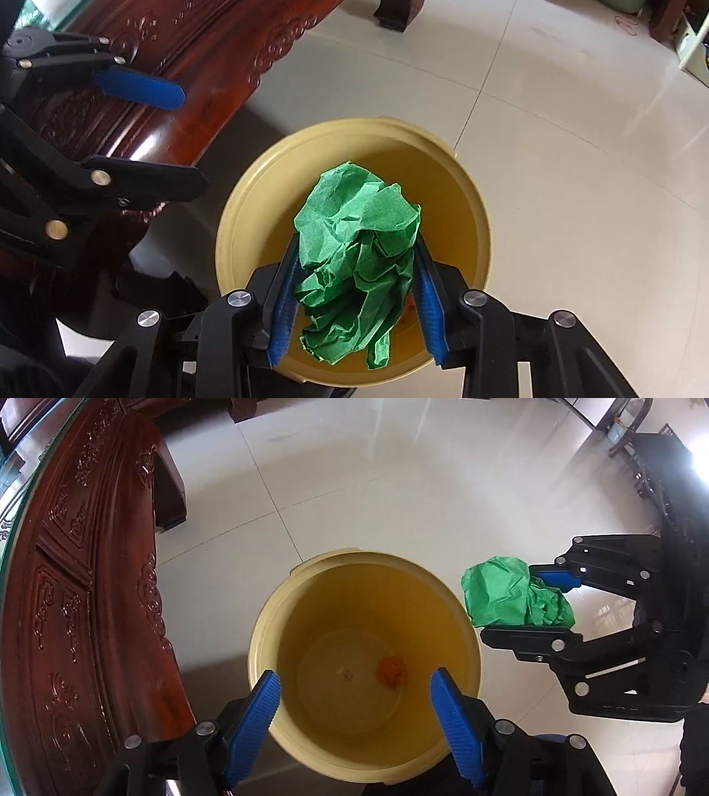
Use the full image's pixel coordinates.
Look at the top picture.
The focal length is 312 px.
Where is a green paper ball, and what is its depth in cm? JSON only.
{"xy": [356, 269], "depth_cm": 9.2}
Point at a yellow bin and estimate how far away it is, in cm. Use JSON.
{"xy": [472, 208], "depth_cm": 29.7}
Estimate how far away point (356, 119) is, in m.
0.35
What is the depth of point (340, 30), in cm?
84.6
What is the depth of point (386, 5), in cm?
75.0
